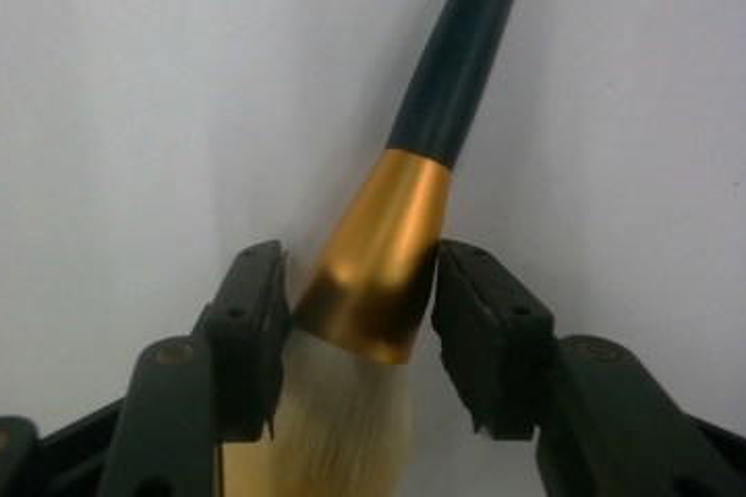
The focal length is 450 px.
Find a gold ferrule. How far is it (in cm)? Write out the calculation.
Pixel: (361, 305)
Endpoints: (346, 348), (418, 156)
Size in pixels = sqrt((418 - 346)^2 + (348 - 156)^2) = 205 px
Actual size ≈ 3.9 cm
Depth = focal length * actual size / size in pixels = 450 * 3.9 / 205 = 8.6 cm
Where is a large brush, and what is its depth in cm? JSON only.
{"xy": [336, 450], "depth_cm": 8.0}
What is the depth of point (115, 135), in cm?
11.2
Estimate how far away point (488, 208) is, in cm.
12.0
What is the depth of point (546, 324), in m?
0.066
